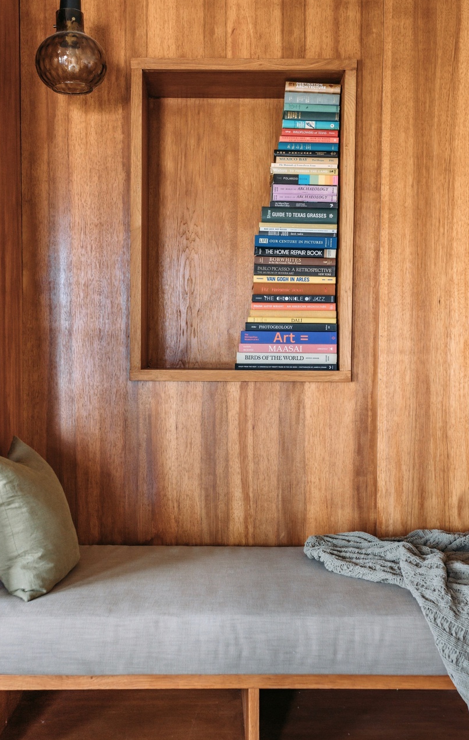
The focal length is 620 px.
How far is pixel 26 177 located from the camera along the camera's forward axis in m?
2.24

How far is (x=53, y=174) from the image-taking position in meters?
2.24

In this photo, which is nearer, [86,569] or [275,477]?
[86,569]

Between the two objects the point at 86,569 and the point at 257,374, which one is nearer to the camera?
the point at 86,569

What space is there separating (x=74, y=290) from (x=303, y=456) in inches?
40.3

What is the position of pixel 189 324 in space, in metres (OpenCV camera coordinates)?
(-0.17, -0.18, 2.41)

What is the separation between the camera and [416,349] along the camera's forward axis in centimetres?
225

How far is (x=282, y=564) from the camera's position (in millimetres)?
1923

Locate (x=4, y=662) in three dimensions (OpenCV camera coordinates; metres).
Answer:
(-0.57, 0.73, 1.52)

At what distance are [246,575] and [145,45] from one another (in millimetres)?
1825

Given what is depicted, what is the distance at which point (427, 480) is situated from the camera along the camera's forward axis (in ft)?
7.39

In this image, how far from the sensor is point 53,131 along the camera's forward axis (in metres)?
2.23

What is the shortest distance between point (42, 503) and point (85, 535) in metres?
0.55

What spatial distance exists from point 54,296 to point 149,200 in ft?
1.71

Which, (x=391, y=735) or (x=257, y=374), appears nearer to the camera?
(x=391, y=735)

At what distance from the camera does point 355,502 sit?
225cm

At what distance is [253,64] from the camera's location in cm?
219

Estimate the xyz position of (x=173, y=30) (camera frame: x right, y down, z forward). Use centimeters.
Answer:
(-22, -119, 222)

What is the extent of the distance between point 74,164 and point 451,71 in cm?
138

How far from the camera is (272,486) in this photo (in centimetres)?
225

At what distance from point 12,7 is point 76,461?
1.57 metres
